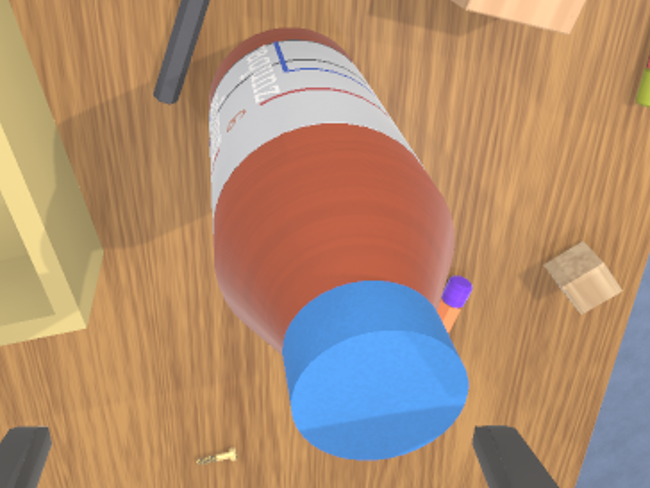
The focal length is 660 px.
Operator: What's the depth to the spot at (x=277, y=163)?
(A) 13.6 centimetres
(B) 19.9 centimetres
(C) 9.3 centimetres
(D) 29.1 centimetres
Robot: (A)
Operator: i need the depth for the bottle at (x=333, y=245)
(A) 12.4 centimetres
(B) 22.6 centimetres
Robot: (A)
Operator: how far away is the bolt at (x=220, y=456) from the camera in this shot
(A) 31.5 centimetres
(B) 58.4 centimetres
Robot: (A)
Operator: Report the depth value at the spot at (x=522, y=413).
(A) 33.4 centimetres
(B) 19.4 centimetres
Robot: (A)
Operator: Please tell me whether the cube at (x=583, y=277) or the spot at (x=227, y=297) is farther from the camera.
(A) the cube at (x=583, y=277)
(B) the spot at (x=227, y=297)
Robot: (A)
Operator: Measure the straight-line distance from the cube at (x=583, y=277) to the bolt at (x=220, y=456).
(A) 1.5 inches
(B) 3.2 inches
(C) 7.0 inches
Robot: (C)
